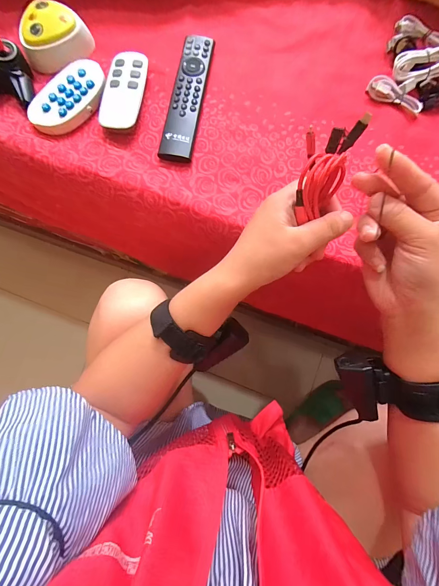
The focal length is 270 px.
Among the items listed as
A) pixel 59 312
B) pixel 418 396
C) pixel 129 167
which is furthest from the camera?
pixel 59 312

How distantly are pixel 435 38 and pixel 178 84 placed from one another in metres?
0.35

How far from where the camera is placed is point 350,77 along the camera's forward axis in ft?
1.22

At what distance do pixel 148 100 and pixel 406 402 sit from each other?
0.45 m

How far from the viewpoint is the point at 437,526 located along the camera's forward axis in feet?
0.68

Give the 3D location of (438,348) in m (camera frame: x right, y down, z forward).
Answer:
(0.174, 0.044, 0.216)

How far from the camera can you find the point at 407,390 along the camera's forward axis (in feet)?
0.79

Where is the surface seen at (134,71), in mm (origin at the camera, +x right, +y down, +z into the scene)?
(-109, -283, 346)

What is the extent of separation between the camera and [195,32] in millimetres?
382

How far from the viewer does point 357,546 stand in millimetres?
256

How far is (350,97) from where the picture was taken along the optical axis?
362 millimetres

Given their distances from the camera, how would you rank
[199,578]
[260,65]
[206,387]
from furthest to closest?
[206,387] → [260,65] → [199,578]

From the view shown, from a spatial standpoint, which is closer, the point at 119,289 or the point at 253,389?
the point at 119,289

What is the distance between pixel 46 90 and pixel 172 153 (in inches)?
7.27

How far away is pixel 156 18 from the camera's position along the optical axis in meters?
0.39

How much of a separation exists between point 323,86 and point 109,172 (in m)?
0.31

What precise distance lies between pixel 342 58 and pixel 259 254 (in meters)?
0.36

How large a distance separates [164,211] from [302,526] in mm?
357

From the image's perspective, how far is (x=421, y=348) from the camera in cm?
22.2

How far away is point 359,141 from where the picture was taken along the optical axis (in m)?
0.35

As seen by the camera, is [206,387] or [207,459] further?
[206,387]

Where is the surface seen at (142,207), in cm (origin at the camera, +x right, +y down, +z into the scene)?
(-9.7, -10.8, 34.3)

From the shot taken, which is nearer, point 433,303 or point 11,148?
point 433,303
